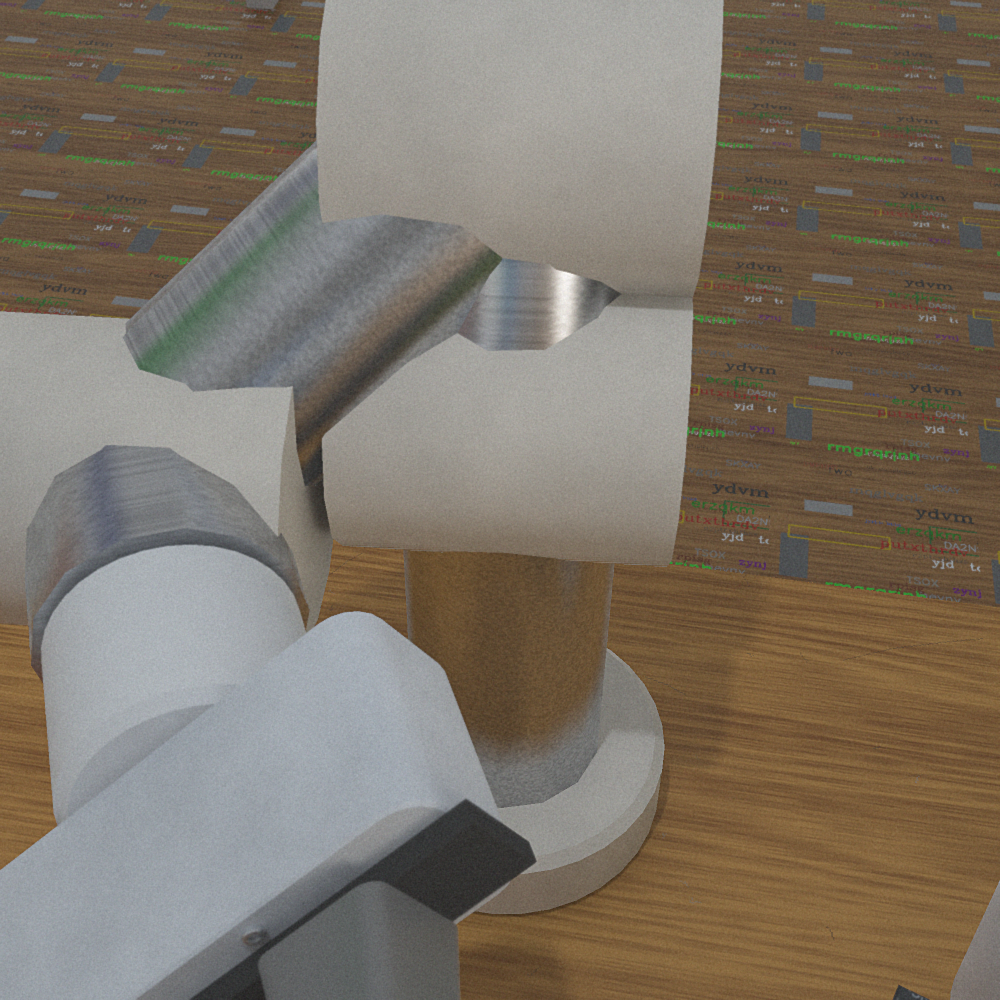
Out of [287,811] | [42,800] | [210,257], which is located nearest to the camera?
[287,811]

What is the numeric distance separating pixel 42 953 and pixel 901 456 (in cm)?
148.1

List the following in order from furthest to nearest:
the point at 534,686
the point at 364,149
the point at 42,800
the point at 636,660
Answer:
the point at 636,660, the point at 42,800, the point at 534,686, the point at 364,149

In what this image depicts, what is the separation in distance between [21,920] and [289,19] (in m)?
2.36

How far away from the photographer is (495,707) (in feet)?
1.59

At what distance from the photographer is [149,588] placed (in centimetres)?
33.8

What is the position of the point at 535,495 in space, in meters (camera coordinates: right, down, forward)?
(0.010, -0.001, 0.401)

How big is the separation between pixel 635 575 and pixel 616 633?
0.121 feet

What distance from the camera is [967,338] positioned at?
1828mm

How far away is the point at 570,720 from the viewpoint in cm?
50.2

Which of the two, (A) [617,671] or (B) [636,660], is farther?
(B) [636,660]

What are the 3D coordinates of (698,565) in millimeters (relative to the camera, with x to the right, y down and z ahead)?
(213, 70, 1533)

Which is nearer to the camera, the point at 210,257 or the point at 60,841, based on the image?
the point at 60,841

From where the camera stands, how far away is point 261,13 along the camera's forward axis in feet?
8.15

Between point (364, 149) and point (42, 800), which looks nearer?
point (364, 149)

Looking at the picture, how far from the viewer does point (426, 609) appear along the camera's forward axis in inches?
18.47

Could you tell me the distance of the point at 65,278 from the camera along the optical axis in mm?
1906

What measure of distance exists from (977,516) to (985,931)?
46.72 inches

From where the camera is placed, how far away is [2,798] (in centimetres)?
56.7

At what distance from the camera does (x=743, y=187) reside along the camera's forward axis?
208.6cm

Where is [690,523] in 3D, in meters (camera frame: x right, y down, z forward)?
(0.210, 0.026, 1.579)

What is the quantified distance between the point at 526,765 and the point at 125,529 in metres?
0.21

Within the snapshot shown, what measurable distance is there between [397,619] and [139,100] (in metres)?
1.83
